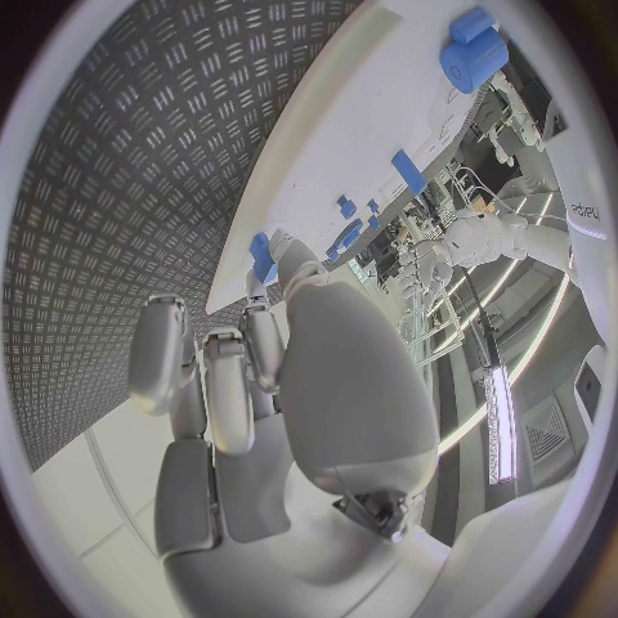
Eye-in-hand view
Query: Calculate the distance from the spot at <363, 126> to the spot at <188, 255>. In inches, please. Use a full sentence.
Result: From the spot at <363, 126> to the spot at <188, 255> it is 5.0 in.
Query: How far away from the viewer does the spot at <363, 126> sit in inches? Use a full sentence.
Result: The camera sees the spot at <363, 126> at a depth of 3.0 in.
Query: How far does the spot at <310, 188> sit from the spot at <388, 133> in inches? Use a full sentence.
Result: From the spot at <388, 133> to the spot at <310, 188> it is 2.7 in.
Query: How far does the spot at <310, 188> lie from the point of view of this shot in inches? Use a full sentence.
Result: The spot at <310, 188> lies at roughly 4.0 in from the camera.
Query: Which is the far one, the spot at <220, 286> or the spot at <388, 133>? Use a full sentence.
Result: Depth comparison of the spot at <220, 286> and the spot at <388, 133>: the farther is the spot at <220, 286>.
